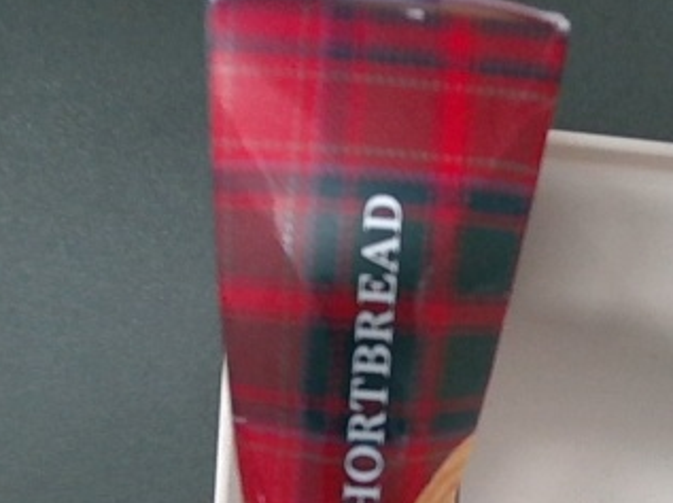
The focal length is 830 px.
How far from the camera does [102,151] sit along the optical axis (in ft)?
0.709

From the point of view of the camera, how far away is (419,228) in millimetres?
84

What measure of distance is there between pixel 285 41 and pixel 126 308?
0.477 feet

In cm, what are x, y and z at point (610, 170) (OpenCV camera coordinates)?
(7.0, -2.0, 20.9)

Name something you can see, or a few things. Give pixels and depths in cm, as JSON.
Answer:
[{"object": "box", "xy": [361, 351], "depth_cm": 8.5}]

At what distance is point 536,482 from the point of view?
0.211 m

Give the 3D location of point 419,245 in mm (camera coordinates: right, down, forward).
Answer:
(8, 0, 84)

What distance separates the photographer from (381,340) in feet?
0.277

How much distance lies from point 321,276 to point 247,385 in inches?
0.61

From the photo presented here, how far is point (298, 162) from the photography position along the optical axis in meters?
0.084

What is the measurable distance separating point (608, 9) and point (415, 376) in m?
0.156

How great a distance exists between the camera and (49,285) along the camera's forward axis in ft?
0.713

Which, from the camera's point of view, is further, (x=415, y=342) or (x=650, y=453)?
(x=650, y=453)

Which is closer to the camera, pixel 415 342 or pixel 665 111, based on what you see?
pixel 415 342

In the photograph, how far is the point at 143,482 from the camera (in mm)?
217

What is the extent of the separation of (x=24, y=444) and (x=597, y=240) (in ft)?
0.520

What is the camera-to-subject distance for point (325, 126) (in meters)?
0.084
